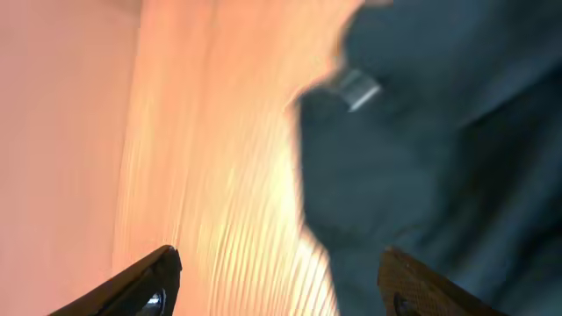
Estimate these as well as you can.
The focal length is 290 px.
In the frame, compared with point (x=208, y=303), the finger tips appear higher.
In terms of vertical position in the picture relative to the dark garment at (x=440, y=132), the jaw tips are further down.
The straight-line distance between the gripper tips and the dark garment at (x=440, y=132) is 22.8 centimetres.
